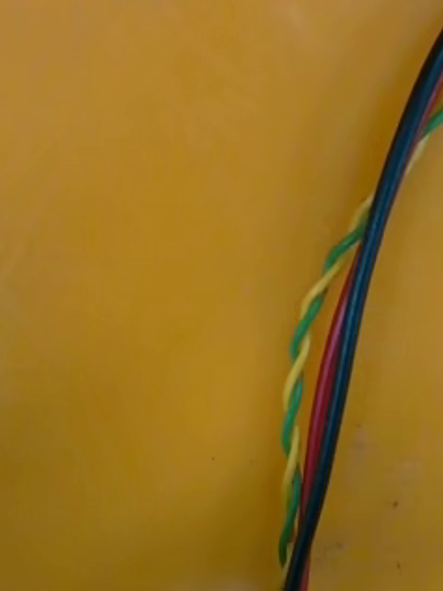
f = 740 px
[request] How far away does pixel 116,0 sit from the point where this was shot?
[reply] I'd say 73 millimeters.
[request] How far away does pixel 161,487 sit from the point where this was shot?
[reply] I'd say 87 millimeters.
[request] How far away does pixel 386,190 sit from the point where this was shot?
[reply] I'd say 76 millimeters.
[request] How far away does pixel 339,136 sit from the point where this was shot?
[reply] I'd say 77 millimeters.
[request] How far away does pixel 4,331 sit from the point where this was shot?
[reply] I'd say 82 millimeters.
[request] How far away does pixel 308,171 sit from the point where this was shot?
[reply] I'd say 78 millimeters.
